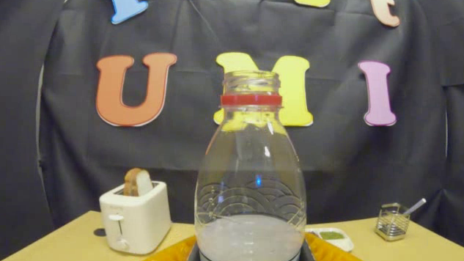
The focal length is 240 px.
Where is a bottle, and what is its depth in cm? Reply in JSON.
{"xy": [251, 185], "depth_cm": 10.1}
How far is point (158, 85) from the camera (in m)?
0.765
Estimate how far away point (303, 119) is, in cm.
81.9
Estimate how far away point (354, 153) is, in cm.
83.8
